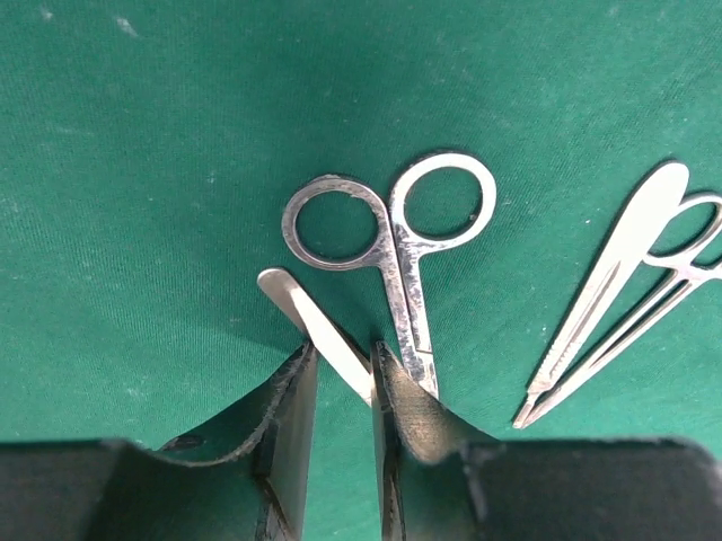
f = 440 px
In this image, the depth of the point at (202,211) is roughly 10.5 centimetres.
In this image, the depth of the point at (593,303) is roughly 14.2 centimetres.
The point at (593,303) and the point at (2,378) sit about 19.3 centimetres from each other.
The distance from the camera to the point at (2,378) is 14.0 centimetres.
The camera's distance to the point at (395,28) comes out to 8.1 centimetres.
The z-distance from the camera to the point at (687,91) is 9.6 centimetres.
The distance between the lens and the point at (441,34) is 8.3 centimetres.
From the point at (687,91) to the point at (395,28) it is 6.7 centimetres.
